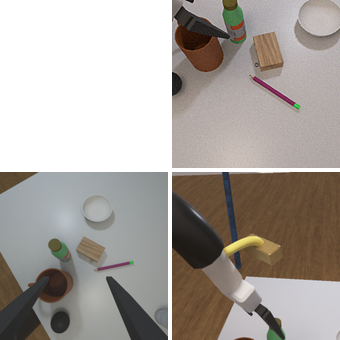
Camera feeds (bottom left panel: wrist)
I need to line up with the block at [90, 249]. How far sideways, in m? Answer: Right: 0.032 meters
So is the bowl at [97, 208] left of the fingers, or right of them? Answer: Right
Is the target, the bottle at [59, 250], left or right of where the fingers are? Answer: Left
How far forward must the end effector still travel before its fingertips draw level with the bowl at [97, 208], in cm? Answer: Approximately 30.9 centimeters
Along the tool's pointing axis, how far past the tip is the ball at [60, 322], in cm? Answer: Approximately 9.8 centimeters
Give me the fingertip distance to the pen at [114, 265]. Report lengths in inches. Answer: Approximately 9.5 inches
